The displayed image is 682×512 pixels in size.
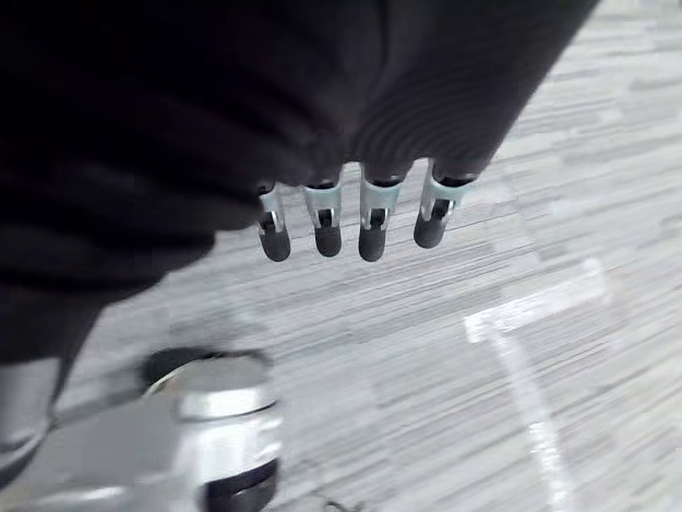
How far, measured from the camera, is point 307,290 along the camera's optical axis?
64.3 centimetres

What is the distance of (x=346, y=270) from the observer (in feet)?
2.218

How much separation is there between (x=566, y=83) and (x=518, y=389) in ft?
2.777

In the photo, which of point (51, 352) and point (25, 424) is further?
point (25, 424)

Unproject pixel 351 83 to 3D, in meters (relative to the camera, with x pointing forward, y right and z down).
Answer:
(0.054, 0.002, -0.026)

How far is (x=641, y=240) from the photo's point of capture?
89.8 cm

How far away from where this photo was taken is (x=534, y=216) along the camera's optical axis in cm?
83.3

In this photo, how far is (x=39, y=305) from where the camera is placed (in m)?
0.073

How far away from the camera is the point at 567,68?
1.023 metres

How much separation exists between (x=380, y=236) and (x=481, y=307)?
655 mm

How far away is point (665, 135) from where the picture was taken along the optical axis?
1.041 meters

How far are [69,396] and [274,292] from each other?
1.143ft

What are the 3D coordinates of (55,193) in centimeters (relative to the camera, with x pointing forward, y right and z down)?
(5.9, -5.0, -1.1)

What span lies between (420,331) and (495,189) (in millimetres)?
396

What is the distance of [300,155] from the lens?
67mm

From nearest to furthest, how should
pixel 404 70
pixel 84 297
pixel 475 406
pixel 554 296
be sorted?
pixel 404 70 → pixel 84 297 → pixel 475 406 → pixel 554 296

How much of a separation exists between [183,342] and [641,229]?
1102 millimetres

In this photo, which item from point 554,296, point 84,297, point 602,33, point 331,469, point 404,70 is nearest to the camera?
point 404,70

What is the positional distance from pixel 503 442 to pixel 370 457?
269 mm

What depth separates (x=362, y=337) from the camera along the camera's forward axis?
0.646 meters

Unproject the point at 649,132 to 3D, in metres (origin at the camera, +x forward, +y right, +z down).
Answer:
(1.028, 0.878, -0.350)

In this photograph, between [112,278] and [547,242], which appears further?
[547,242]

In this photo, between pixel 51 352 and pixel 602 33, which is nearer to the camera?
pixel 51 352
